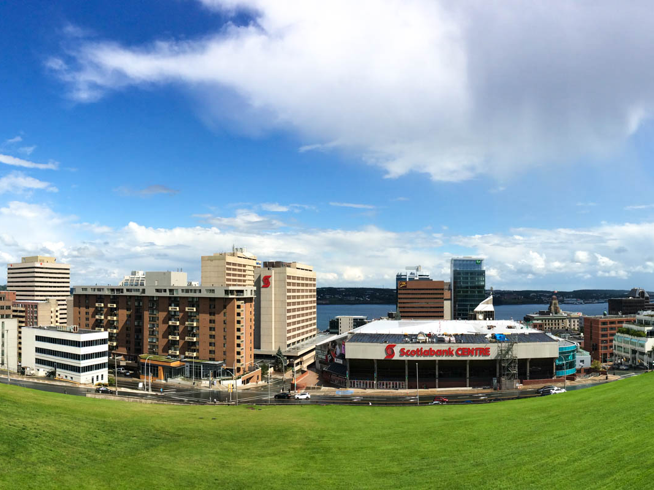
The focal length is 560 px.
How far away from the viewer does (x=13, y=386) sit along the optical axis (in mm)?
64540

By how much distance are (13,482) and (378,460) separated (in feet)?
82.0

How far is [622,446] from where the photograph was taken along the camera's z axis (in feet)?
118

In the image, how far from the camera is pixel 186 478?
35626mm

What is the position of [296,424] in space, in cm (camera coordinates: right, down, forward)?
(-341, 1827, 5713)

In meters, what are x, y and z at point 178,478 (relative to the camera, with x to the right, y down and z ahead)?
(-9.91, 15.31, 35.54)

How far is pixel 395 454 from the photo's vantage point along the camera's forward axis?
143 ft

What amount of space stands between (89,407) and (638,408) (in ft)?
163

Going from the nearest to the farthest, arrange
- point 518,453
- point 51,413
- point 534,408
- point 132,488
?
point 132,488 < point 518,453 < point 51,413 < point 534,408

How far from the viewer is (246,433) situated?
5143 cm

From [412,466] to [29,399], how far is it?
134 feet

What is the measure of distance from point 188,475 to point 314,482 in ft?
27.6

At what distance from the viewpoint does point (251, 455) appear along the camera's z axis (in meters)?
43.1

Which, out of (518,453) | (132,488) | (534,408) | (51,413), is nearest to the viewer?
(132,488)

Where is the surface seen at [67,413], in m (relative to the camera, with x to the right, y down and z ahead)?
(-25.41, 16.43, 51.20)

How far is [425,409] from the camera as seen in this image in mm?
71277

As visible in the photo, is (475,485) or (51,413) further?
(51,413)

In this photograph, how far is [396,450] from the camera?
4452cm

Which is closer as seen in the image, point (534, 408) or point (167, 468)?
point (167, 468)

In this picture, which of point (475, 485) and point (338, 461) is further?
point (338, 461)

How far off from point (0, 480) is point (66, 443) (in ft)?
32.5

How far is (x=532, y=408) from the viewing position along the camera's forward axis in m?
58.8

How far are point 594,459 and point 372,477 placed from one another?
1303 centimetres
